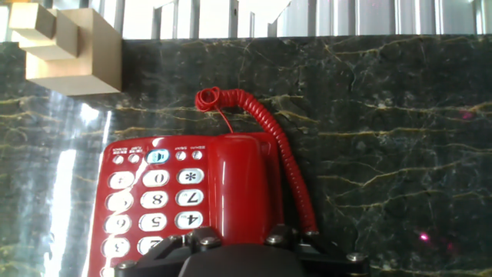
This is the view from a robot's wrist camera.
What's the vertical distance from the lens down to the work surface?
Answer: 13.0 in.
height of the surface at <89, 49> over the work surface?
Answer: 2.4 in.
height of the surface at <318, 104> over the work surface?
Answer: 0.0 in.
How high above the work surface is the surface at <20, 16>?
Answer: 4.4 in.
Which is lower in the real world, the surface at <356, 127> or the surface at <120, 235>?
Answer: The surface at <356, 127>.
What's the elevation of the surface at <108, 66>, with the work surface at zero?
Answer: 1.1 in.
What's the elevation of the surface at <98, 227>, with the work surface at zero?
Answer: 1.5 in.
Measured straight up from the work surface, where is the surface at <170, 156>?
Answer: 1.3 in.
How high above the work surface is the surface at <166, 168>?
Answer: 1.3 in.
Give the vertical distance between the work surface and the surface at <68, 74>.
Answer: 2.4 in.
